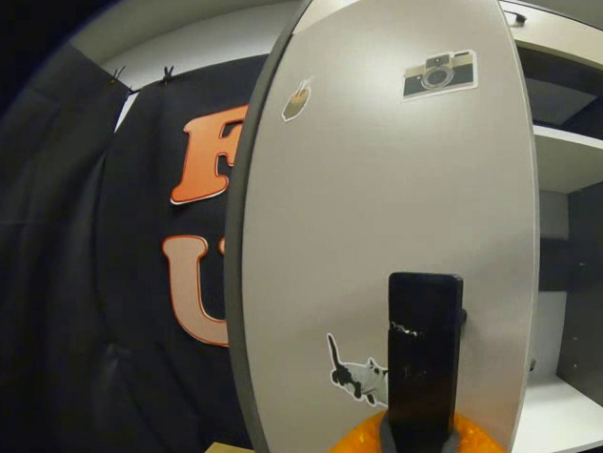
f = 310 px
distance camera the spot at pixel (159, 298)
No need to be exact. About 34in.
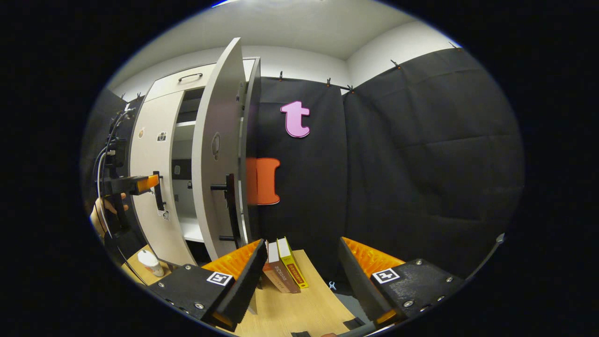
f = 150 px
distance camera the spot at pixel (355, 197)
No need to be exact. About 39in.
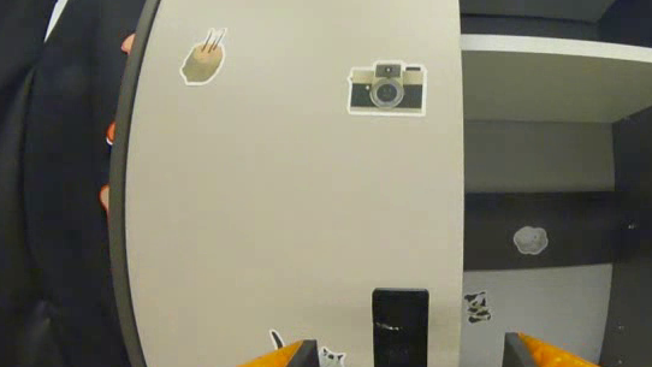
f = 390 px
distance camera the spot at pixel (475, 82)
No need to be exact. About 13in.
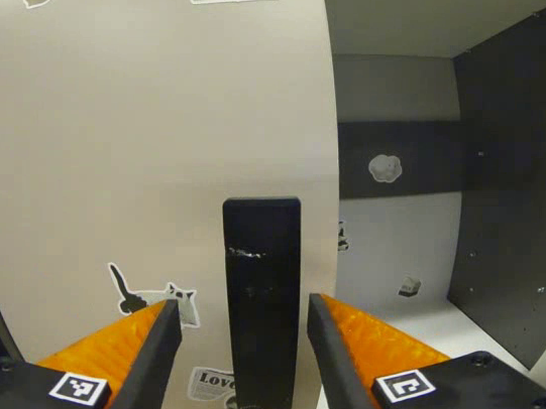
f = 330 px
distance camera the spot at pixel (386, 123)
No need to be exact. About 15in.
